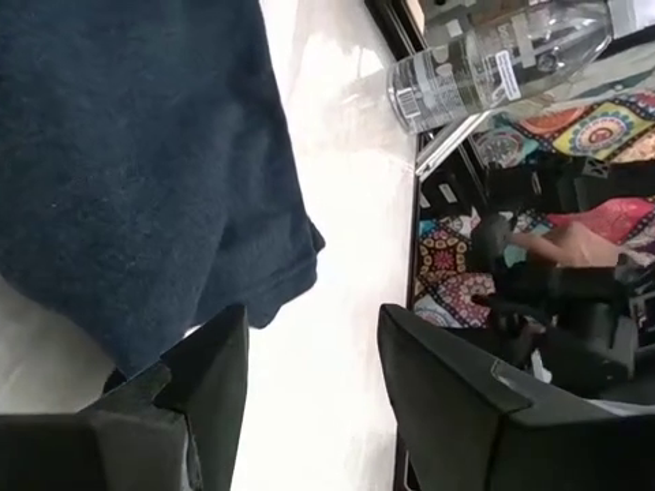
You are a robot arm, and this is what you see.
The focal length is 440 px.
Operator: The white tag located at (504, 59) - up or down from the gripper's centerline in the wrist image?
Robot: Head up to aim at the white tag located at (504, 59).
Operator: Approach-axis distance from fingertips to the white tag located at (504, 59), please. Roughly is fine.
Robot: Looks like 343 mm.
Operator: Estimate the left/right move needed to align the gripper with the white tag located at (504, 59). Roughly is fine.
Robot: 202 mm to the right to line up with the white tag located at (504, 59).
